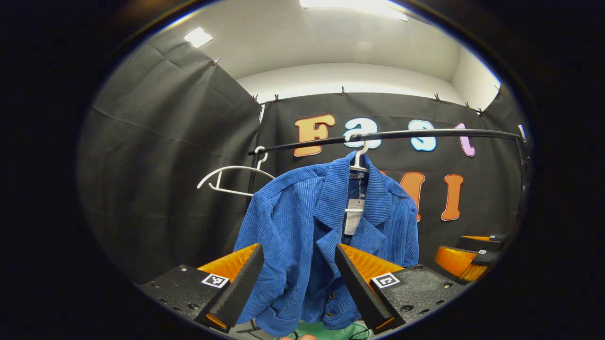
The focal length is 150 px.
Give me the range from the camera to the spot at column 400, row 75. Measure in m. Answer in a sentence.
Seen from the camera, the spot at column 400, row 75 lies at a depth of 1.234 m.
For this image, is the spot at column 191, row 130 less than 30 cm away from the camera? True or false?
false
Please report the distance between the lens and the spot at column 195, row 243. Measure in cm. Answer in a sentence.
The distance between the lens and the spot at column 195, row 243 is 54.5 cm.
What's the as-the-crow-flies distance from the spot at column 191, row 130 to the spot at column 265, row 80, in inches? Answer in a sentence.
Measured point to point, the spot at column 191, row 130 and the spot at column 265, row 80 are 73.4 in apart.
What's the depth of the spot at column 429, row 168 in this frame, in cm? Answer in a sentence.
The estimated depth of the spot at column 429, row 168 from the camera is 62.0 cm.
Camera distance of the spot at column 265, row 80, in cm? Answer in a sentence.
The spot at column 265, row 80 lies at roughly 184.8 cm from the camera.
